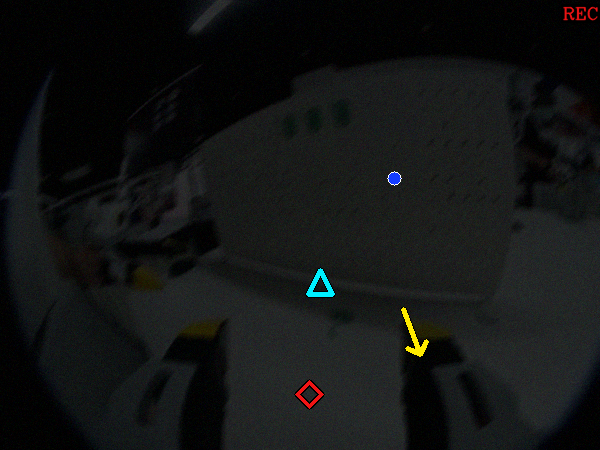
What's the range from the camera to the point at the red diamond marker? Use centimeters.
17.1 cm

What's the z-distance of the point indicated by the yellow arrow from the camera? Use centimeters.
6.6 cm

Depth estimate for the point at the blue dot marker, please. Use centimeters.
26.9 cm

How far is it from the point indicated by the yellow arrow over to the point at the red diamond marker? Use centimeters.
17.8 cm

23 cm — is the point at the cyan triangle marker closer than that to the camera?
no

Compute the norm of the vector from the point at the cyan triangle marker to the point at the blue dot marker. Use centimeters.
25.6 cm

